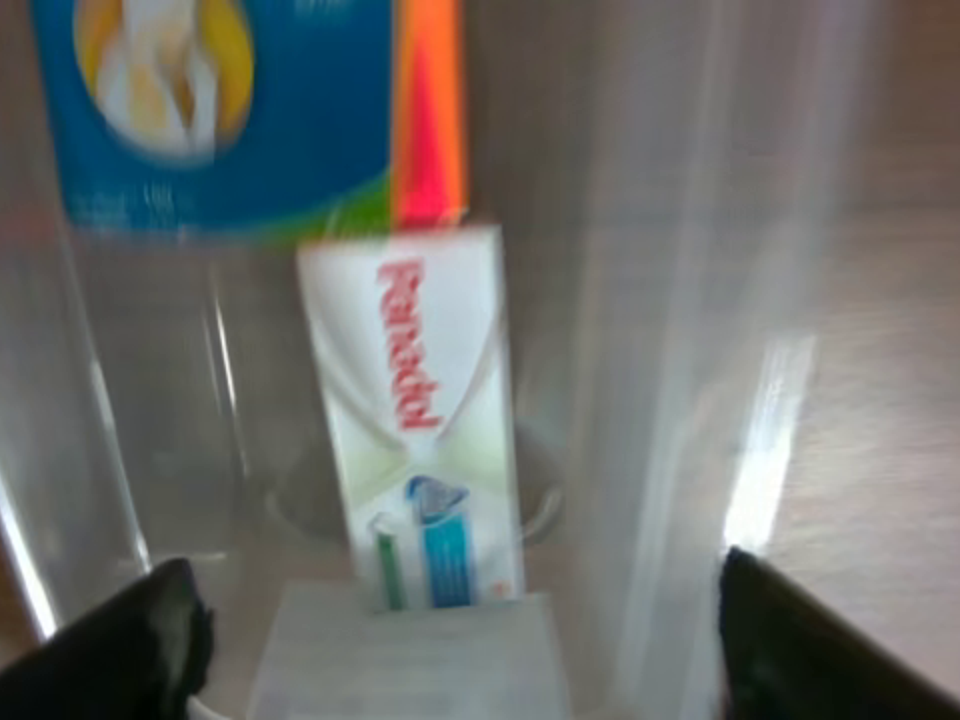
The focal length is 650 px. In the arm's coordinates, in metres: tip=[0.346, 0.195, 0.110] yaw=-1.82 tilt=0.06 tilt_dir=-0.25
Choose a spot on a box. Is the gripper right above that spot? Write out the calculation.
Box: at (405, 307)
Where the gripper would land: (433, 368)
Offset right in the image ≈ -0.009 m
Offset up in the image ≈ 0.017 m
Image right, in the arm's axes = (cos(yaw), sin(yaw)) = (cos(-1.82), sin(-1.82)) = (-0.247, -0.969)
Image up, in the arm's axes = (-sin(yaw), cos(yaw)) = (0.969, -0.247)
Move = offset right × image right + offset up × image up = -0.009 × (-0.247, -0.969) + 0.017 × (0.969, -0.247) = (0.019, 0.005) m
Goal = tip + move = (0.346, 0.195) + (0.019, 0.005) = (0.365, 0.200) m
Distance to move = √(0.019² + 0.005²) = 0.01965 m
Lined up (within 0.02 m)? 0.01965 < 0.02, so yes
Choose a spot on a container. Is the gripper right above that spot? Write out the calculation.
Container: at (663, 111)
Where the gripper would land: (433, 368)
Offset right in the image ≈ 0.063 m
Offset up in the image ≈ 0.066 m
Image right, in the arm's axes = (cos(yaw), sin(yaw)) = (cos(-1.82), sin(-1.82)) = (-0.247, -0.969)
Image up, in the arm's axes = (-sin(yaw), cos(yaw)) = (0.969, -0.247)
Move = offset right × image right + offset up × image up = 0.063 × (-0.247, -0.969) + 0.066 × (0.969, -0.247) = (0.048, -0.077) m
Goal = tip + move = (0.346, 0.195) + (0.048, -0.077) = (0.394, 0.118) m
Distance to move = √(0.048² + (-0.077)²) = 0.091 m
Lined up (within 0.02 m)? 0.091 ≥ 0.02, so no
